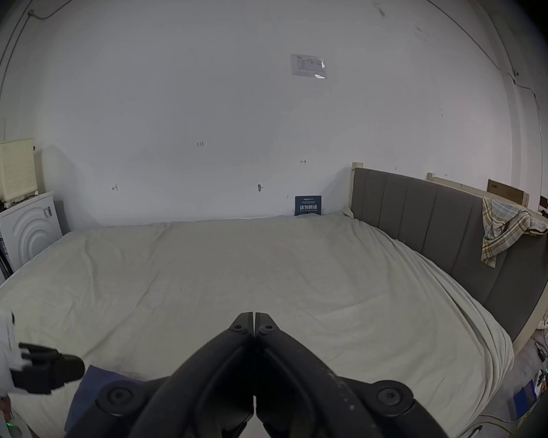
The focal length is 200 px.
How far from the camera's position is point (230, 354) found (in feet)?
0.212

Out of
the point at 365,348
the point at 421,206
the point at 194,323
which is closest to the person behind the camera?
the point at 365,348

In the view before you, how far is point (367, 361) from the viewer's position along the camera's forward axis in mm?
290

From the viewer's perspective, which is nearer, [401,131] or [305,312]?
[305,312]

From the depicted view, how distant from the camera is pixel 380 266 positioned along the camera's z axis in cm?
58.0

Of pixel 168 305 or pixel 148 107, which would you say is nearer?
pixel 168 305

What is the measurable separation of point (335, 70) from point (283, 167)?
2.489ft

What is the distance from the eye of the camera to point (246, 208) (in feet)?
3.891

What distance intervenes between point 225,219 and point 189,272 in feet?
2.071

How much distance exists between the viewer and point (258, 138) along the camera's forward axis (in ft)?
3.532

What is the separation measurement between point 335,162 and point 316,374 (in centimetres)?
126.3

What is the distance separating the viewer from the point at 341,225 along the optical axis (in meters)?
0.968

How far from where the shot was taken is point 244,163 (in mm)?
1107

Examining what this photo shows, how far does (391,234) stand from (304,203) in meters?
0.591

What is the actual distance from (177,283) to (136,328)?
19.9 centimetres

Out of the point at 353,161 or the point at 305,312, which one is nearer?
the point at 305,312

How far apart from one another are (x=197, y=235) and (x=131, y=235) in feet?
1.281

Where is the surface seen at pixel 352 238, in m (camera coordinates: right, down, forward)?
(0.345, 0.080, 0.809)

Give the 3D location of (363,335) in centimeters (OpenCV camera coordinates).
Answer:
(20.3, 25.2, 35.3)

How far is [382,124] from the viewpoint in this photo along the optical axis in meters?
1.146

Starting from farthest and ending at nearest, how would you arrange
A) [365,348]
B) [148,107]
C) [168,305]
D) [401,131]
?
[401,131] > [148,107] > [168,305] > [365,348]

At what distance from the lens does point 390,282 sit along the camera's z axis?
0.500 m

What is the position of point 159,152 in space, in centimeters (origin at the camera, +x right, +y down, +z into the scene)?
(-68.0, -41.3, 100.1)
